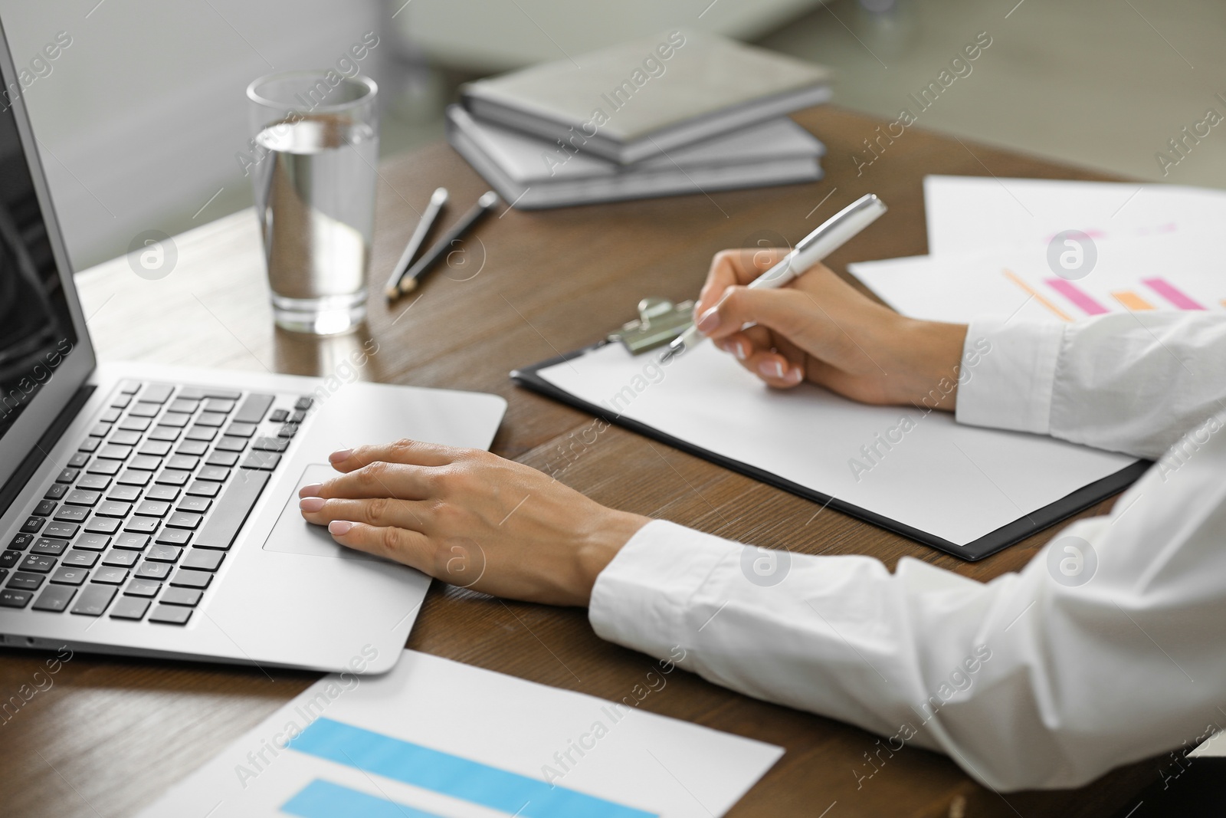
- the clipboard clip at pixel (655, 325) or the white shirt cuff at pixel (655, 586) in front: The white shirt cuff
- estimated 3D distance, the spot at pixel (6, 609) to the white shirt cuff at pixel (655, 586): 0.274 metres
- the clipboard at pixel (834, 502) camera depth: 0.771 metres
